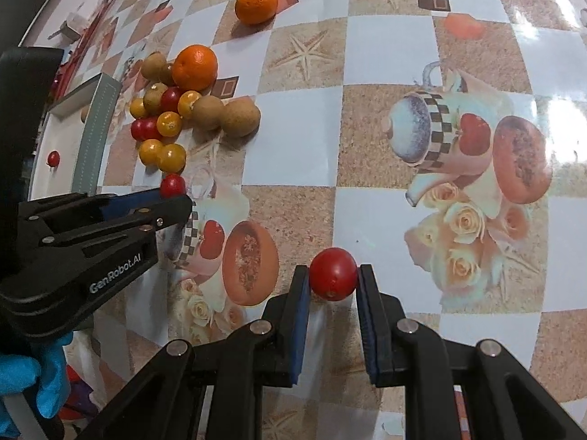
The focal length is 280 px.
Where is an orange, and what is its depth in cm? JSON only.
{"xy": [194, 71], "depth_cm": 16.9}
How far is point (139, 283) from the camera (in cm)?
18.5
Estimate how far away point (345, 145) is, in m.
0.16
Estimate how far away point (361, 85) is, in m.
0.16
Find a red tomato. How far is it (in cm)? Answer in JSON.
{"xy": [332, 270], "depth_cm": 10.7}
